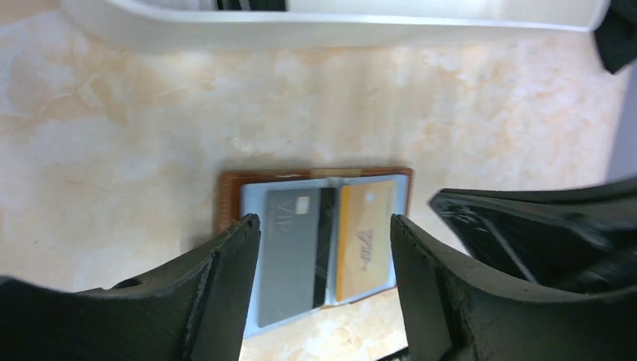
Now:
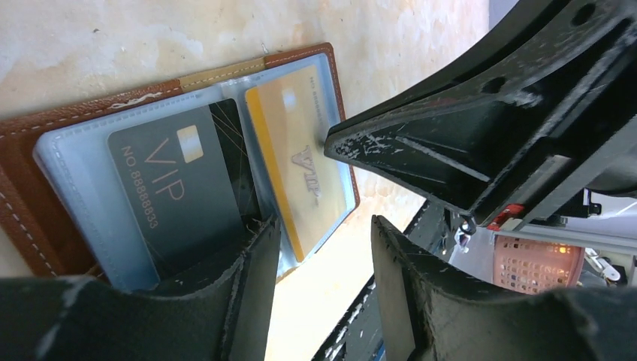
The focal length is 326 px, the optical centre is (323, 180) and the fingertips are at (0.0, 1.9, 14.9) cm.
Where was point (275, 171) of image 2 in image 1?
[343, 236]
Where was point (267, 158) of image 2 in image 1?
[342, 226]
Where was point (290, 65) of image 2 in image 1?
[377, 177]
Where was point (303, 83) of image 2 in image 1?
[383, 190]
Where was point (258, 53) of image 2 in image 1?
[362, 165]
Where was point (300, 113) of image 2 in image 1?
[374, 207]
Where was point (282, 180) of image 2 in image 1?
[346, 243]
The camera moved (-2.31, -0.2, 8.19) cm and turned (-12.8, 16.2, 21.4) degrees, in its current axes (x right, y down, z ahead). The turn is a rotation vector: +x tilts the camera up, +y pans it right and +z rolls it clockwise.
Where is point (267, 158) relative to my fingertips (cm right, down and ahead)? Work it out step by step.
In image 1: (342, 226)
Lens distortion: small
Without the rotation = (342, 226) rotated by (12.8, -16.2, -21.4) degrees = (253, 161)
Parallax in x = 253 - 267 = -14 px
Pixels from centre = 253 - 323 = -70 px
Depth = (focal length * move right - pixels from centre * move ahead) / parallax = (326 * (-2.31) - (-70) * 8.19) / (-14) = (-753.06 - (-573.3)) / (-14) = -179.76 / (-14) = 12.8 cm
Right of the camera = (x - centre x) * depth / focal length = (267 - 323) * 12.8 / 326 = -2.2 cm
Down from the camera = (y - centre y) * depth / focal length = (158 - 180) * 12.8 / 326 = -0.9 cm
Offset = (right, down, depth) - fingertips = (-2.2, -0.9, 12.8) - (0.0, 1.9, 14.9) = (-2.2, -2.8, -2.1) cm
If I closed now, would that point be between the fingertips? no
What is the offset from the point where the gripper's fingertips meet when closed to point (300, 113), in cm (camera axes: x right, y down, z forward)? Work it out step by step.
In image 1: (374, 207)
Lens distortion: small
Without the rotation = (374, 207) rotated by (12.8, -16.2, -21.4) degrees = (276, 132)
Parallax in x = 276 - 300 = -24 px
Pixels from centre = 276 - 323 = -47 px
Depth = (focal length * move right - pixels from centre * move ahead) / parallax = (326 * (-2.31) - (-47) * 8.19) / (-24) = (-753.06 - (-384.93)) / (-24) = -368.13 / (-24) = 15.3 cm
Right of the camera = (x - centre x) * depth / focal length = (300 - 323) * 15.3 / 326 = -1.1 cm
Down from the camera = (y - centre y) * depth / focal length = (113 - 180) * 15.3 / 326 = -3.1 cm
Offset = (right, down, depth) - fingertips = (-1.1, -3.1, 15.3) - (0.0, 1.9, 14.9) = (-1.1, -5.0, 0.4) cm
If I closed now, would that point be between the fingertips? no
